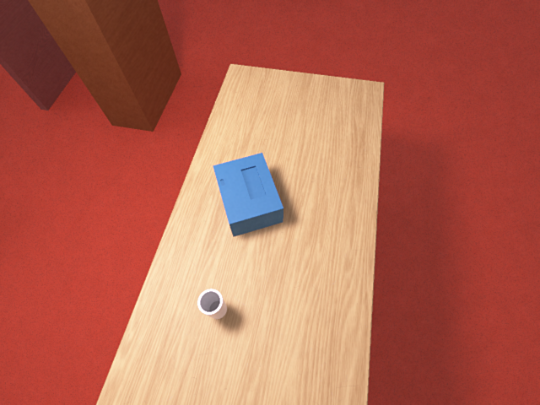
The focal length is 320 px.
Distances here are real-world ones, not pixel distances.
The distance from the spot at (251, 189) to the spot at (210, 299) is 259mm.
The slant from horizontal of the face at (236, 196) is 0°.
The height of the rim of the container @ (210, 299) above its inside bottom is 80mm.
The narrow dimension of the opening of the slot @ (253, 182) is 37mm.
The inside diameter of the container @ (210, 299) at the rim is 39mm.
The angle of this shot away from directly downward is 28°.
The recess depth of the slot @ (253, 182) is 6mm.
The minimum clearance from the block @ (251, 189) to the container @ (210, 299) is 145mm.
